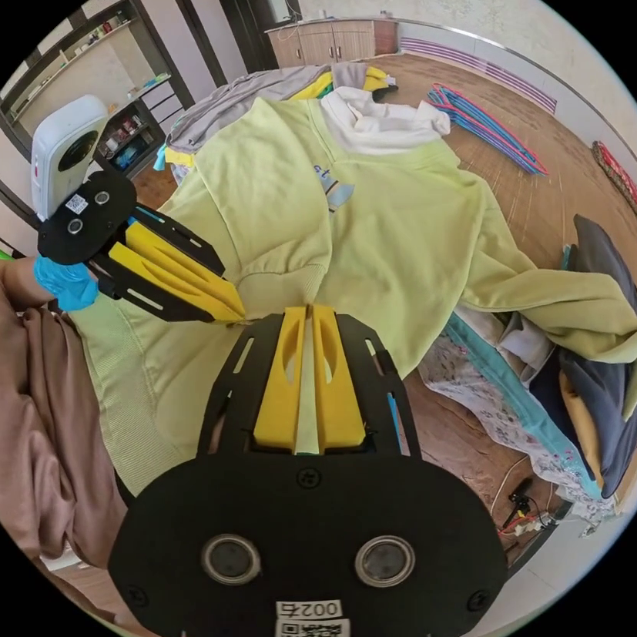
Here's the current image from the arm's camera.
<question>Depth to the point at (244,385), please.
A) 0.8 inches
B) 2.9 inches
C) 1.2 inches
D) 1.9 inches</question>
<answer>B</answer>
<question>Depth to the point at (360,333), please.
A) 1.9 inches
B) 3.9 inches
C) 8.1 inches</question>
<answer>B</answer>
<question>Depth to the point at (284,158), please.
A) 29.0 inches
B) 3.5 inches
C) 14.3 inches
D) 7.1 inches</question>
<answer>C</answer>
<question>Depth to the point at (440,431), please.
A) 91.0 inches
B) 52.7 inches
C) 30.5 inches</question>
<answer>C</answer>
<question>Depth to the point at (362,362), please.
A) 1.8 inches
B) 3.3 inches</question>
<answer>B</answer>
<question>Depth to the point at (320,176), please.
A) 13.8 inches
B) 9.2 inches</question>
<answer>A</answer>
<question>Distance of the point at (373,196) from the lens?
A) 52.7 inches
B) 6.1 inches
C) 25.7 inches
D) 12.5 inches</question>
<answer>D</answer>
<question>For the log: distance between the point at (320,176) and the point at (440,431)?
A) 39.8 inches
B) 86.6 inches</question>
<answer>A</answer>
